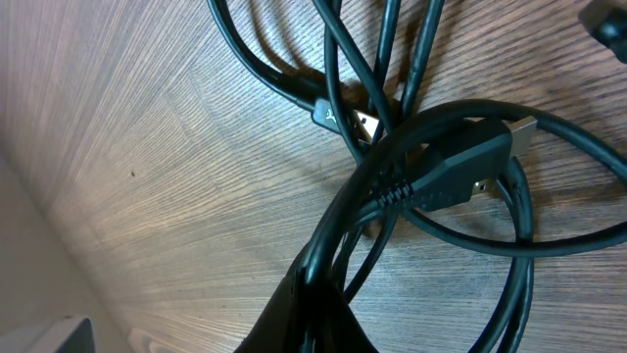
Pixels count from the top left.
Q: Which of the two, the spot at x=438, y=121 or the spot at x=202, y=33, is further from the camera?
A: The spot at x=202, y=33.
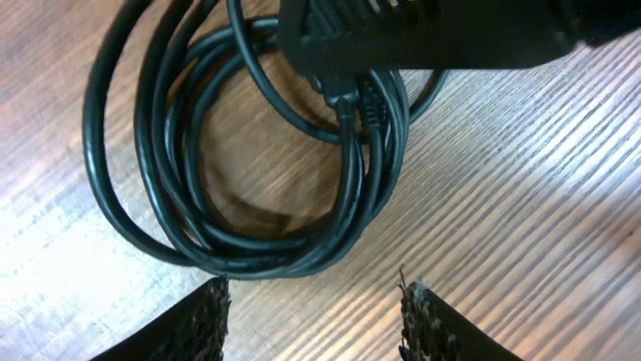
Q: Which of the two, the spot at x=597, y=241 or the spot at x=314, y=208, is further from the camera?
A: The spot at x=597, y=241.
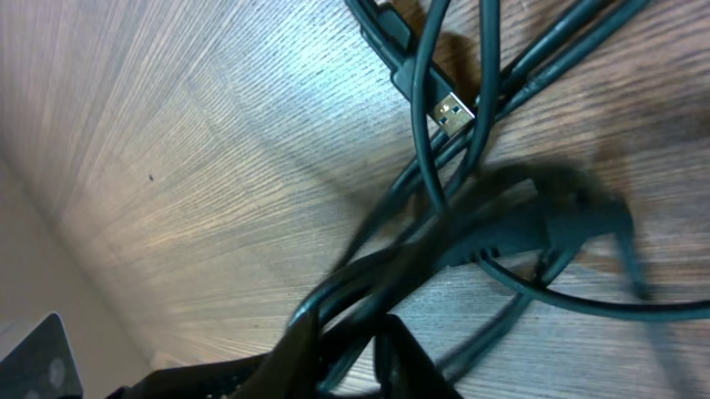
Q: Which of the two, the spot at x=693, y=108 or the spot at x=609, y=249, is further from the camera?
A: The spot at x=609, y=249.
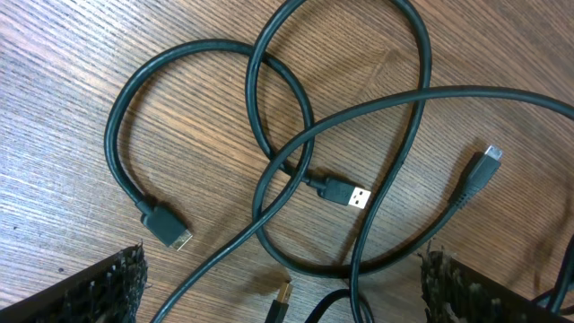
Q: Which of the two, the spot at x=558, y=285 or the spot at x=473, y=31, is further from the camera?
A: The spot at x=558, y=285.
